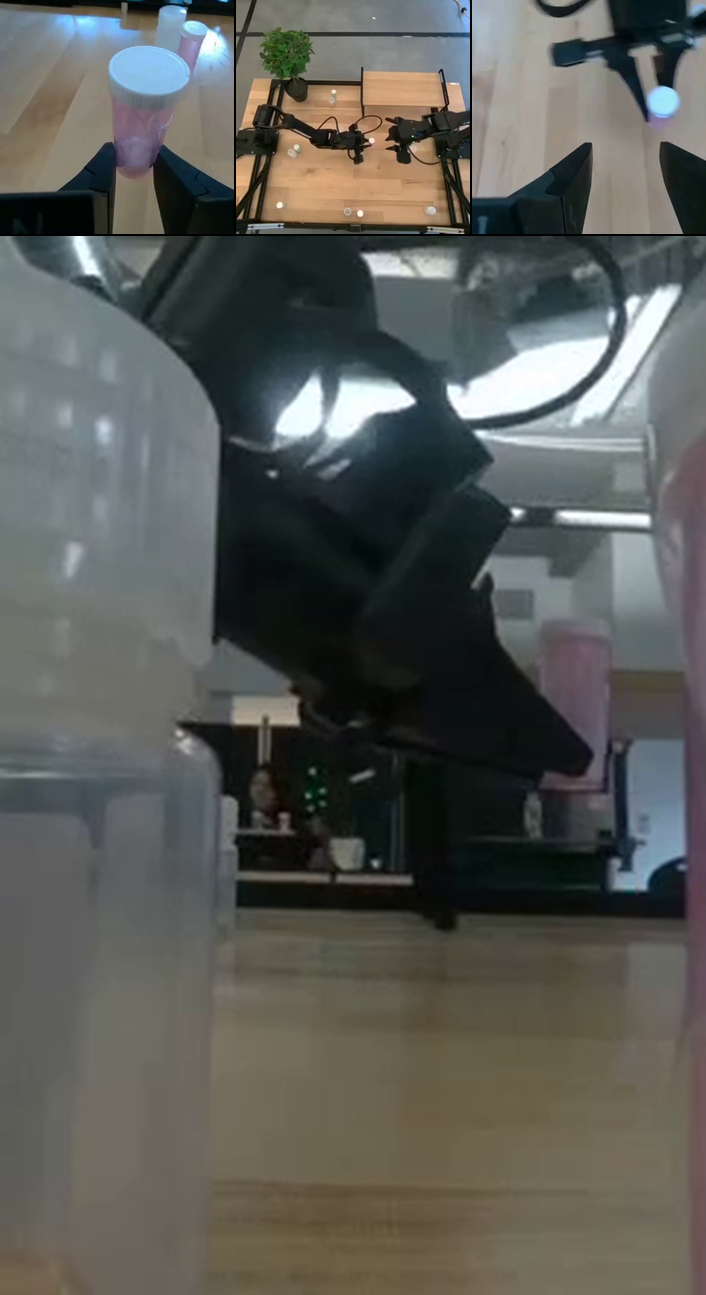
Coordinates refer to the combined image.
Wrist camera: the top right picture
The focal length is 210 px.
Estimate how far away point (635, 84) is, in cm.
21.2
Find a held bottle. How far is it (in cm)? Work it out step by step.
Location: (663, 103)
Endpoints: (663, 86), (663, 119)
Apparent size = 119 − 86 = 33 px
Actual size ≈ 3.0 cm
Distance from the camera = focal length × actual size / apparent size = 210 × 3.0 / 33 = 19.1 cm
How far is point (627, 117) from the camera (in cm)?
30.8
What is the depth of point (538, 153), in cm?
30.2
